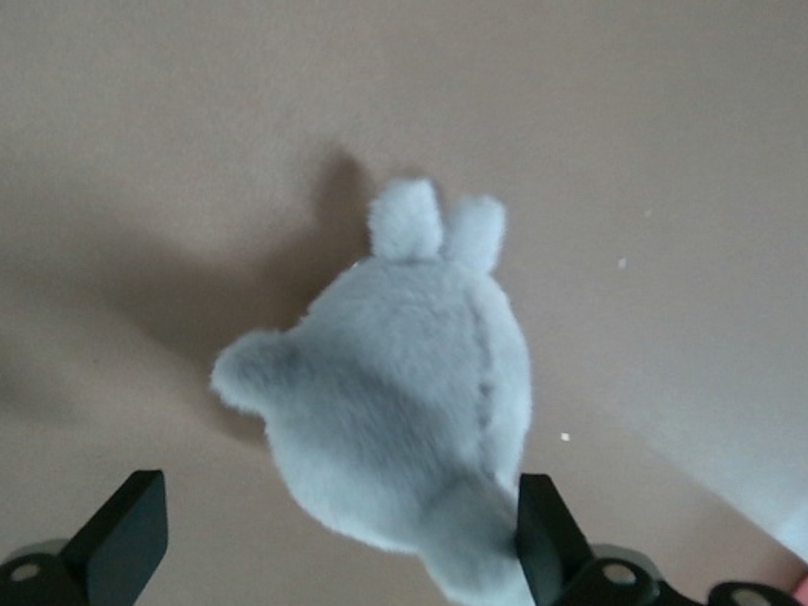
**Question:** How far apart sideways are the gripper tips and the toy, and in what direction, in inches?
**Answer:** right by 0.6 inches

